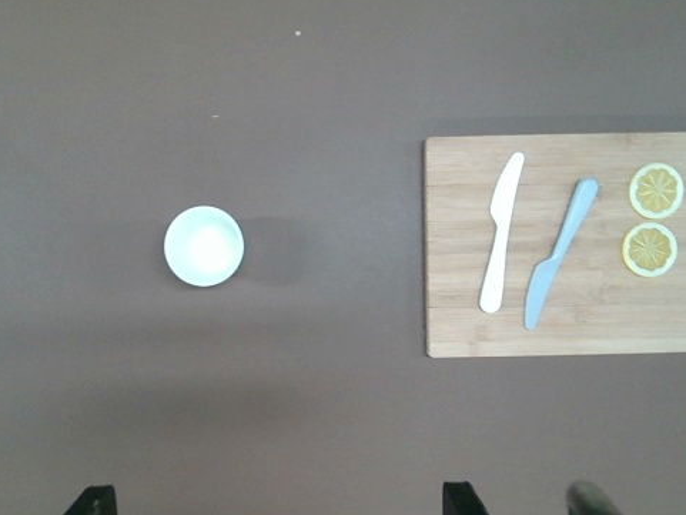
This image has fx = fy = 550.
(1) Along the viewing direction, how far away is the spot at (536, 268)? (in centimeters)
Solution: roughly 61.6 cm
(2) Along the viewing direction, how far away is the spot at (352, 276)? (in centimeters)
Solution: roughly 61.7 cm
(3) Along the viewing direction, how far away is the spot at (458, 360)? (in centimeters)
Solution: roughly 62.2 cm
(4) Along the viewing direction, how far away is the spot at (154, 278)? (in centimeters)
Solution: roughly 60.8 cm
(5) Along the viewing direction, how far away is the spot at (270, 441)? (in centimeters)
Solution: roughly 61.3 cm
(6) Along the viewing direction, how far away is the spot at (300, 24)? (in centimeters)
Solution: roughly 61.4 cm
